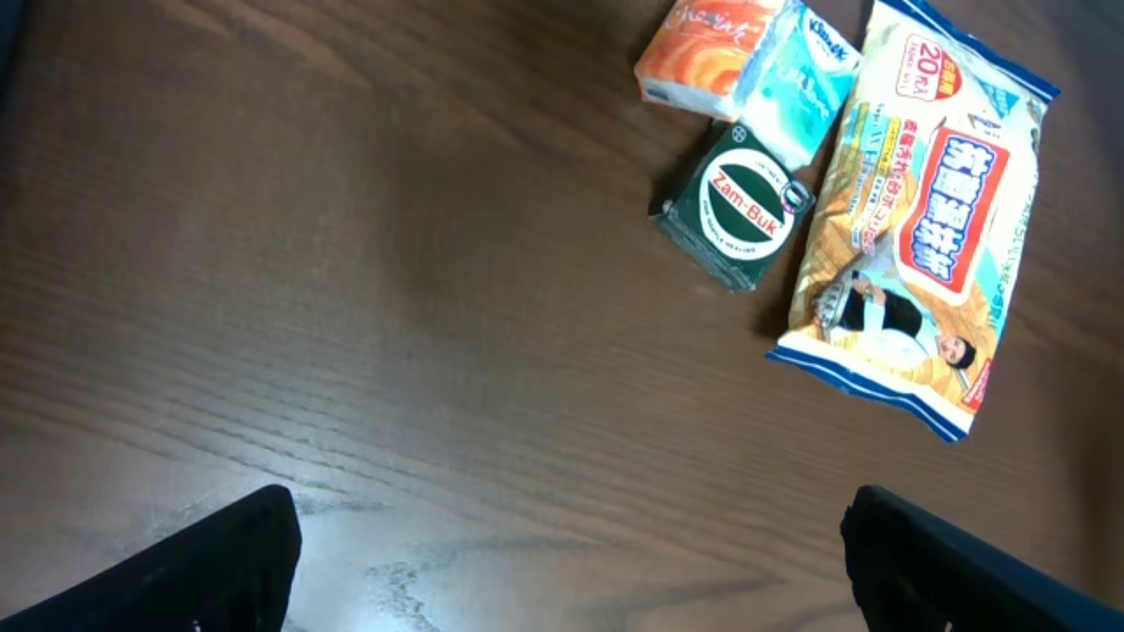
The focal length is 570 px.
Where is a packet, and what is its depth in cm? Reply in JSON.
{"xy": [922, 213], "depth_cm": 30.0}
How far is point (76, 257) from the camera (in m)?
0.230
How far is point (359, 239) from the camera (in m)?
0.260
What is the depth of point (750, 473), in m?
0.317
